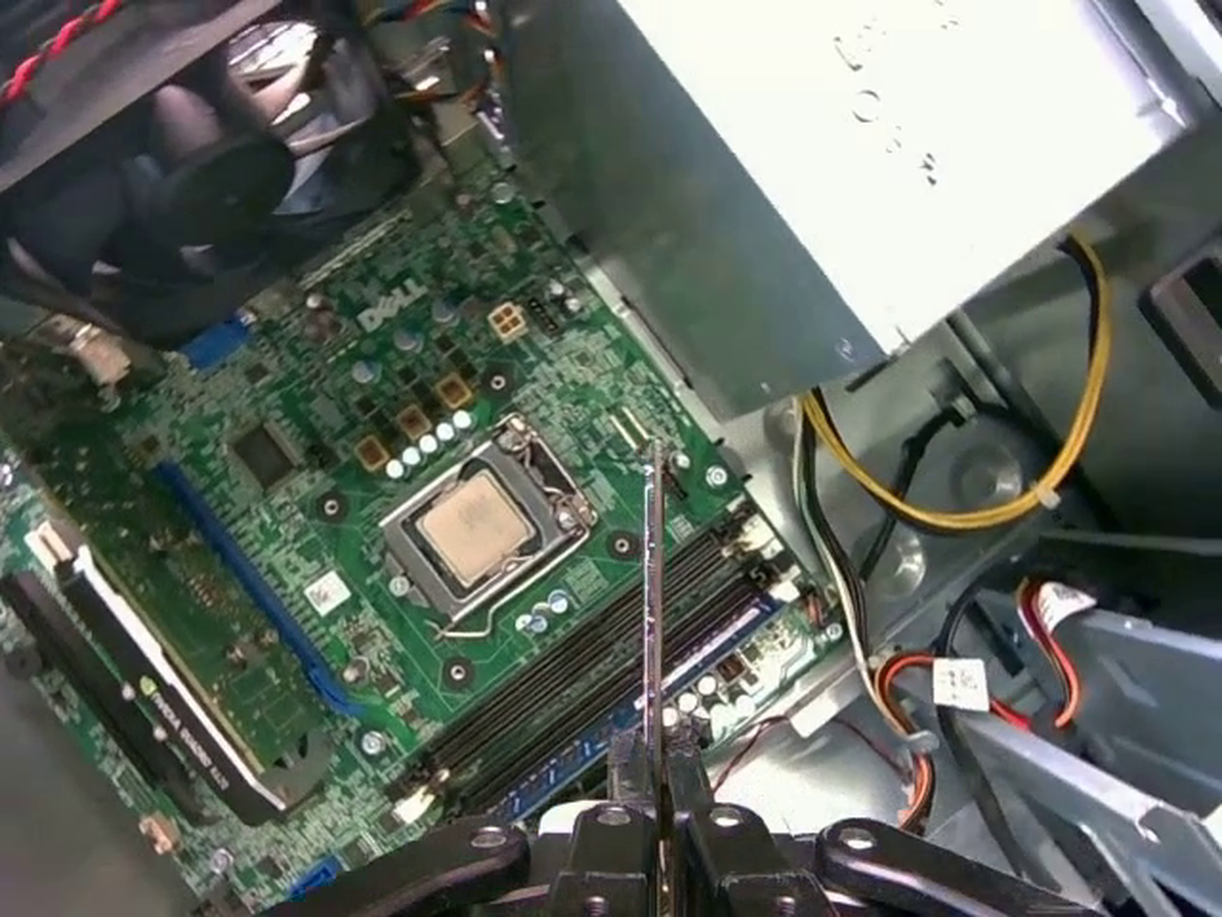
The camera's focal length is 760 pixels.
(1) Which edge of the photo, right or left, is the fan nearer to?
1) left
2) right
Solution: 1
(2) To move the fan farther from the middle of the picture, which way would it have to go, right or left?
1) left
2) right
Solution: 1
(3) If the picture loses rows of pixels from its top, does the processor socket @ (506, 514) outlast the fan?
1) no
2) yes
Solution: 2
